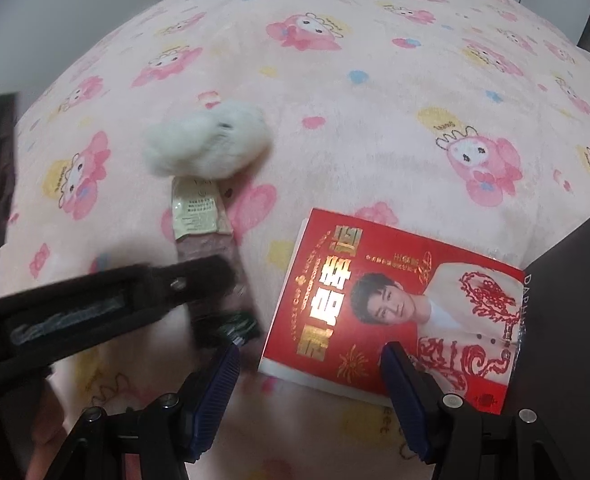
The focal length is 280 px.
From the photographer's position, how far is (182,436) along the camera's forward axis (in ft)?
0.193

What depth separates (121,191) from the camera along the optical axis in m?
0.182

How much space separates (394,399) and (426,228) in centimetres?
9.9

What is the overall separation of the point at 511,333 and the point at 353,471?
11.2 cm

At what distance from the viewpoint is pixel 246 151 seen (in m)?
0.165

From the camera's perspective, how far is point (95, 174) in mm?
191

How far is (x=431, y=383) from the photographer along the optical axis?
78mm

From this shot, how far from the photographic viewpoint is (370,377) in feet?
0.383

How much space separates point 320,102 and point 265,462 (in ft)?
0.786

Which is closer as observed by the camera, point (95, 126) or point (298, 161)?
point (298, 161)

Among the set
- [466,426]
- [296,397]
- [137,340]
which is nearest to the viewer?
[466,426]

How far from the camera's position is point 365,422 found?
0.111 meters

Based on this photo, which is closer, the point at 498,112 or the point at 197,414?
the point at 197,414

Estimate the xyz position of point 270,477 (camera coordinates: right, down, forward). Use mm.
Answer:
(-15, 120, 104)

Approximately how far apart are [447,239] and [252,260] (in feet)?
0.371

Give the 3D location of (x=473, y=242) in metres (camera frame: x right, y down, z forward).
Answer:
(0.108, -0.001, 0.145)

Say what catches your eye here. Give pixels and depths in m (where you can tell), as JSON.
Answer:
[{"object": "tube", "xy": [201, 217], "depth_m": 0.162}, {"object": "black container", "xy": [584, 325]}, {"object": "red booklet", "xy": [381, 298], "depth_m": 0.130}]

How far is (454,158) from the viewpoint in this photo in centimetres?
17.1
